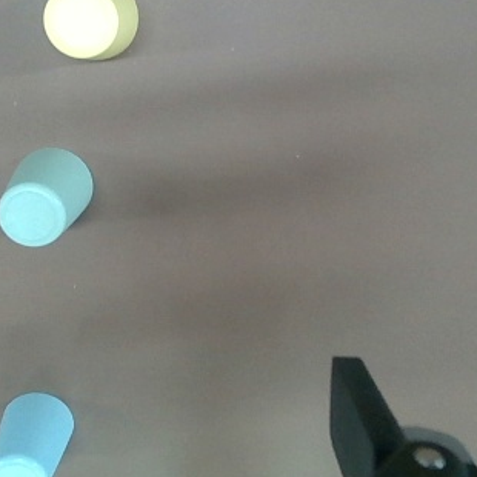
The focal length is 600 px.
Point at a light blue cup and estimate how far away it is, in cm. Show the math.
Position in the image: (51, 185)
Edge pixels: (16, 169), (71, 224)
Apparent size = √((71 - 16)² + (224 - 169)²) = 78 px
True size ≈ 6.7 cm
Depth = focal length × true size / apparent size = 600 × 6.7 / 78 = 51.5 cm
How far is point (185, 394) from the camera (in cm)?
62.8
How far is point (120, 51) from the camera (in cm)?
52.4
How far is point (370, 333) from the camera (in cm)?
61.3
